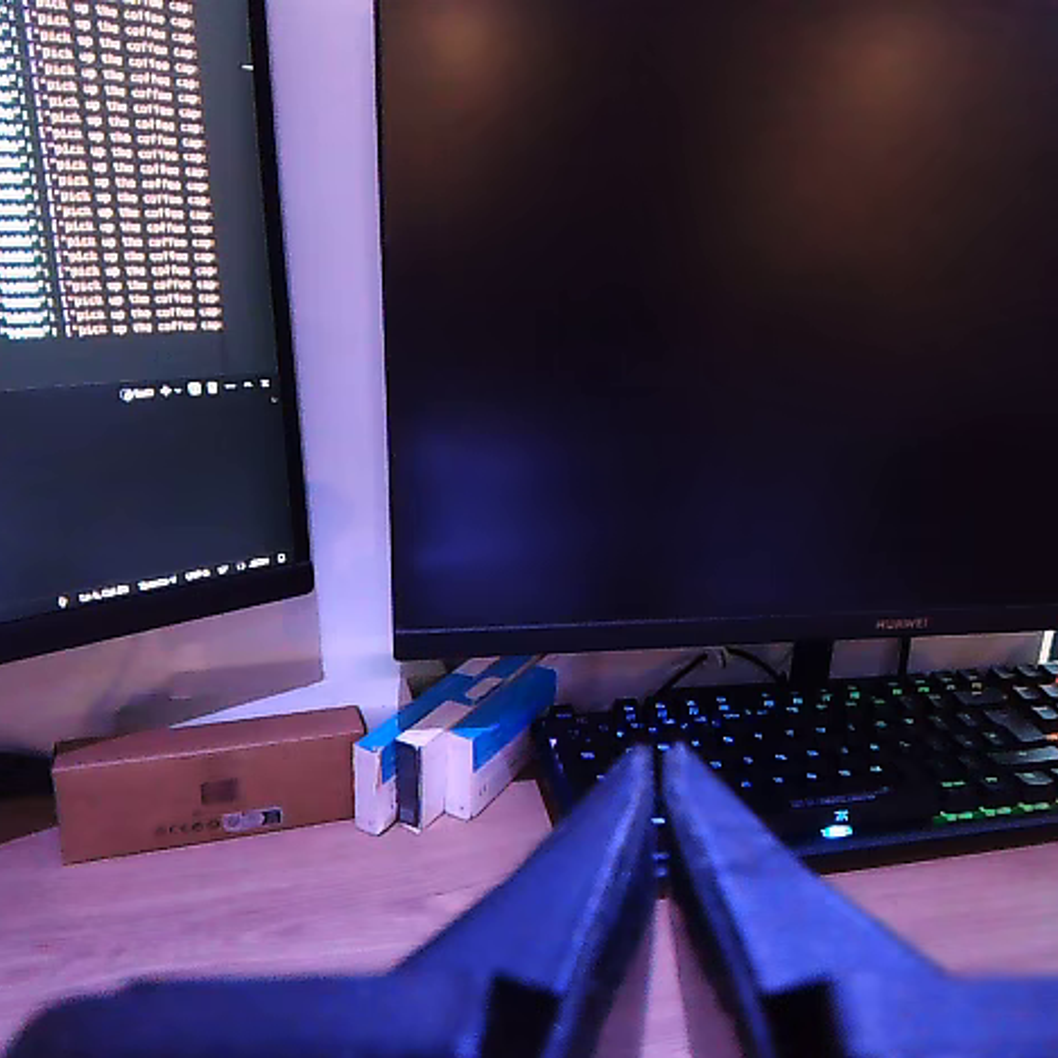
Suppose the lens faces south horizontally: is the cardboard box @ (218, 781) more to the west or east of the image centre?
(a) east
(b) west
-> (a) east
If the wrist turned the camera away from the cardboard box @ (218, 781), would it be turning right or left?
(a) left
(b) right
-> (b) right
